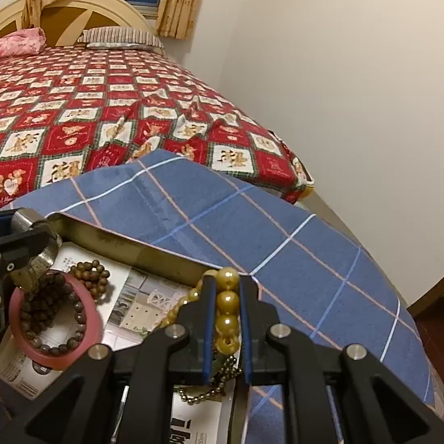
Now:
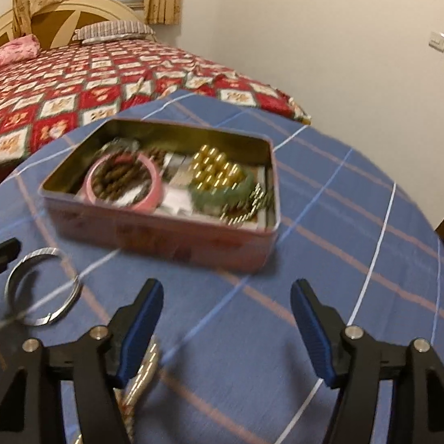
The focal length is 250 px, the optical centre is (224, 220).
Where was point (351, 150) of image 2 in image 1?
[359, 254]
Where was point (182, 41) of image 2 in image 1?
[189, 59]
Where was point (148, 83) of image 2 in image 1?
[128, 126]
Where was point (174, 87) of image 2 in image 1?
[157, 140]
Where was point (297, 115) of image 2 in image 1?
[300, 182]
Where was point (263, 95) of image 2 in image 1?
[264, 154]
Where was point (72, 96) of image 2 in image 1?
[40, 132]
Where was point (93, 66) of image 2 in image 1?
[84, 81]
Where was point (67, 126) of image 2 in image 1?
[22, 180]
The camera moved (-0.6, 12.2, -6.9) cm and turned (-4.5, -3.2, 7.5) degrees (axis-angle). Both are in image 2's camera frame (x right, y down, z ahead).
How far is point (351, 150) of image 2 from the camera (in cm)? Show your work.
Same point in image 1: (359, 254)
Lens distortion: too large to triangulate
Depth by eye ≈ 38.3 cm
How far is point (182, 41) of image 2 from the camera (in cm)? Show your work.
Same point in image 1: (189, 59)
Lens distortion: too large to triangulate
Depth by eye ≈ 194.5 cm
